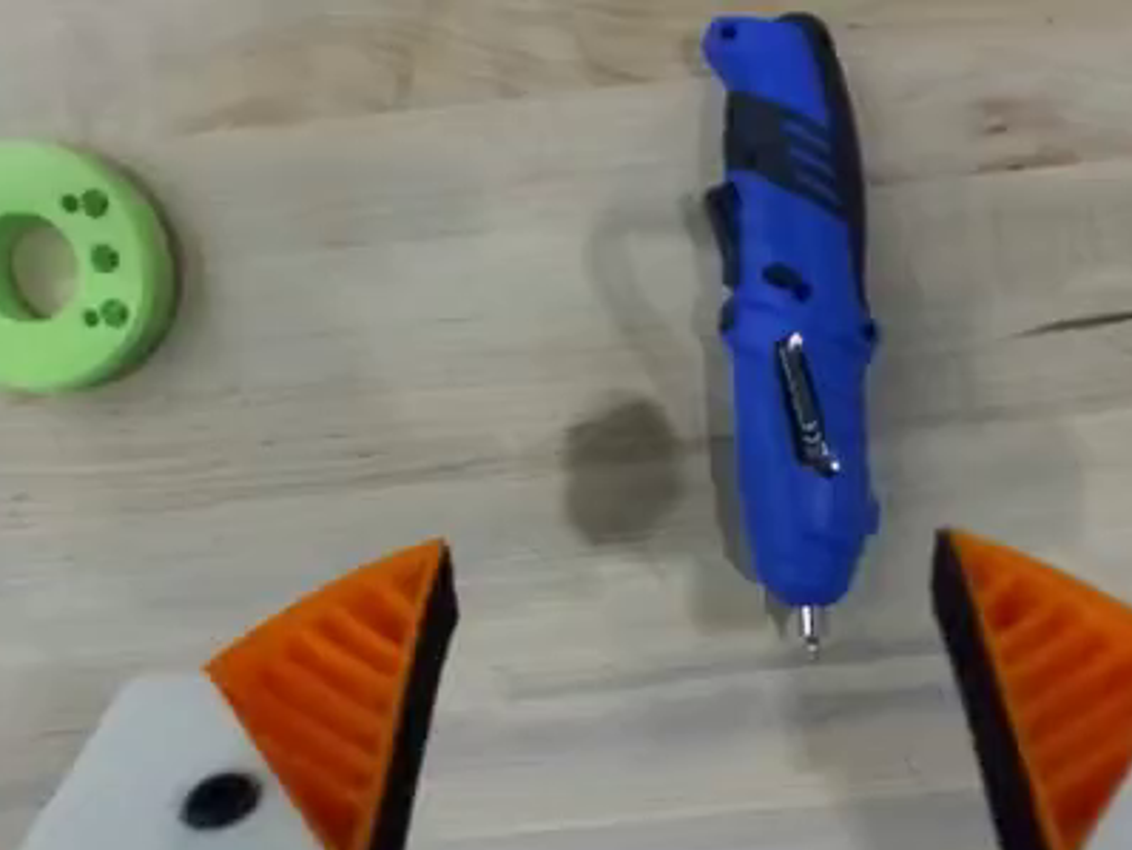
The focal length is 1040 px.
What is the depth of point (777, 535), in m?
0.360
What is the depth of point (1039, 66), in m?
0.375
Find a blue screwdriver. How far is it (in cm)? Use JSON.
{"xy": [789, 208], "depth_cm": 34.7}
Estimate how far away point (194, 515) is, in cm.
40.1
